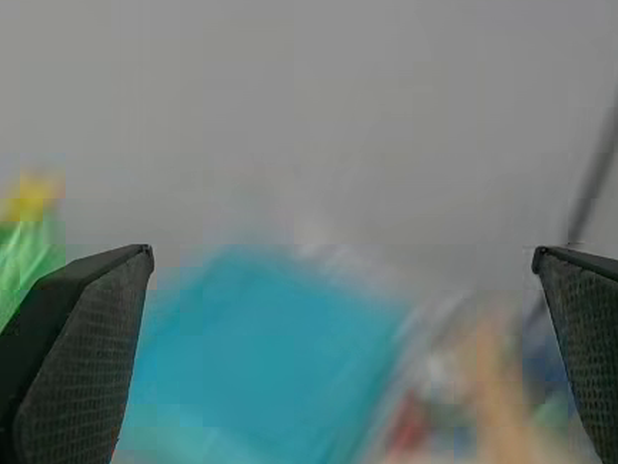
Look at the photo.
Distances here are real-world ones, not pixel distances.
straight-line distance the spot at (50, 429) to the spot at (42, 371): 0.7 centimetres
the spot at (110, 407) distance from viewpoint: 8.5 centimetres
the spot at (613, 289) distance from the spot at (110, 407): 7.6 centimetres
